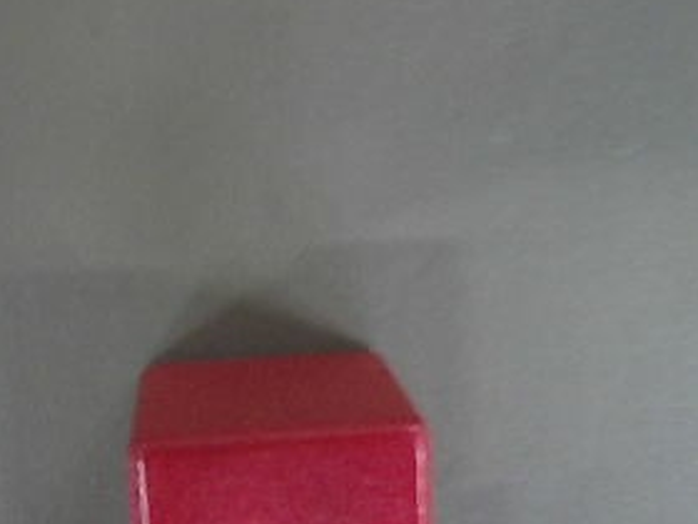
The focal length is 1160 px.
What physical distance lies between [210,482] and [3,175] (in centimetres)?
8.1

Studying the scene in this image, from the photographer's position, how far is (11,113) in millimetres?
226

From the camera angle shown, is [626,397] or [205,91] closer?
[205,91]

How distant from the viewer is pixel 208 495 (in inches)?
7.35

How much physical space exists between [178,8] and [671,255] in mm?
116

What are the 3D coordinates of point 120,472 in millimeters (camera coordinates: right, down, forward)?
(-47, 43, 242)

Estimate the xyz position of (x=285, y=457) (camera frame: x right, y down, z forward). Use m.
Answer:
(-0.010, 0.031, 0.188)

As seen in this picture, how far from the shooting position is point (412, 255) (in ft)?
0.795

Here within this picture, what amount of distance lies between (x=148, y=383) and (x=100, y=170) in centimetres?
4.3

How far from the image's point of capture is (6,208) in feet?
0.753

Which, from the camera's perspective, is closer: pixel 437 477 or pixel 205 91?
pixel 205 91

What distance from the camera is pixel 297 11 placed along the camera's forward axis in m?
0.231

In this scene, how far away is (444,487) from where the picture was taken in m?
0.252

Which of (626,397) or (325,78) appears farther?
(626,397)

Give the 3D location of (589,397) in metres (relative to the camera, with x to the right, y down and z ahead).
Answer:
(0.052, 0.029, 0.253)

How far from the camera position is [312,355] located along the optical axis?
9.45 inches

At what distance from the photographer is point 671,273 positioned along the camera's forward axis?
0.251 metres

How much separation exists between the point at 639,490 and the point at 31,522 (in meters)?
0.129

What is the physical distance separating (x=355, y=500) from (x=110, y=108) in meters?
0.093

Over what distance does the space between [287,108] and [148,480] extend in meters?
0.084

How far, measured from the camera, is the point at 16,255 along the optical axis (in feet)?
0.759
